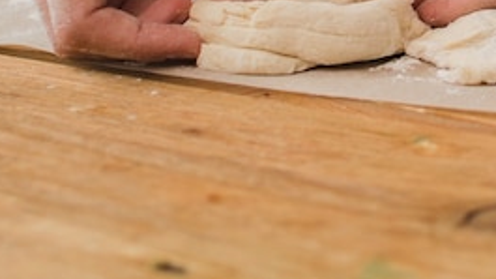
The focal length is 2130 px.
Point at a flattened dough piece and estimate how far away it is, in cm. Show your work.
Position in the image: (302, 23)
Edges: (188, 25), (416, 15)
Apparent span = sqrt((416 - 188)^2 + (25 - 15)^2) = 228 px
Real span: about 9.9 cm
Distance from the camera = focal length * real span / apparent span = 2130 * 9.9 / 228 = 92.5 cm
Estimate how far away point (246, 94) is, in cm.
90.0
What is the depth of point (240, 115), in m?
0.88
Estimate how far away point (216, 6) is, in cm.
93.5
